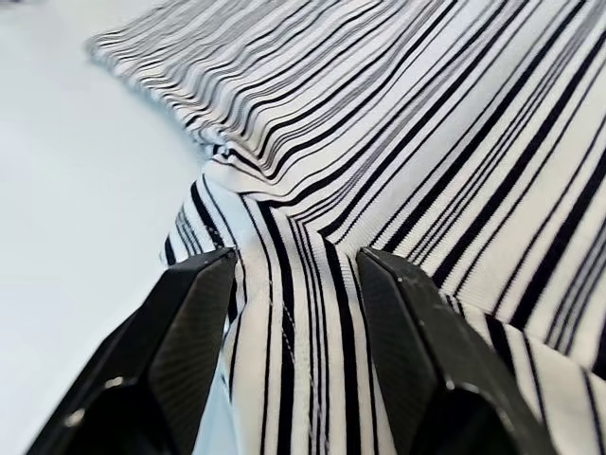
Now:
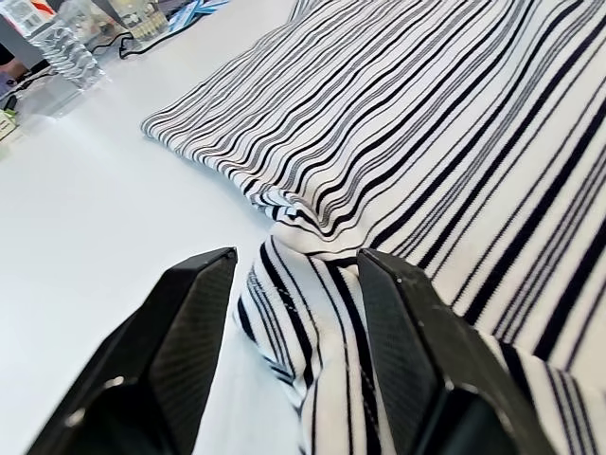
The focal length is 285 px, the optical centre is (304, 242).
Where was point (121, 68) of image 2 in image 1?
out of view
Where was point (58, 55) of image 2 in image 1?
out of view
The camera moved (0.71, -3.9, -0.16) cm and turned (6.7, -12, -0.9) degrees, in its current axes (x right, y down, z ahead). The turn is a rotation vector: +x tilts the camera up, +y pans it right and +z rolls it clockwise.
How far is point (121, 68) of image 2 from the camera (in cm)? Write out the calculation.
Same point in image 1: out of view, so can't triangulate
Depth: about 55.9 cm
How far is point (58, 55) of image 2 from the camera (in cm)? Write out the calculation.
Same point in image 1: out of view, so can't triangulate
Depth: about 47.1 cm
